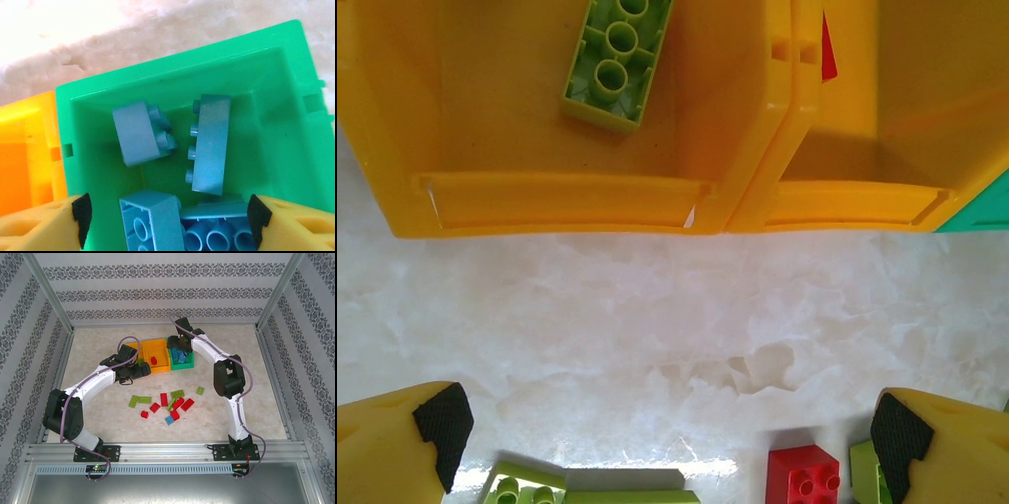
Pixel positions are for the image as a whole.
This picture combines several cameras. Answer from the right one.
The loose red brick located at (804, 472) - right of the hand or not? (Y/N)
Y
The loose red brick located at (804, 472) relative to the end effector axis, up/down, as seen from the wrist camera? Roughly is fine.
Down: 12 cm
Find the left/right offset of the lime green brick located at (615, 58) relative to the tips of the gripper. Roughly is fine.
Left: 2 cm
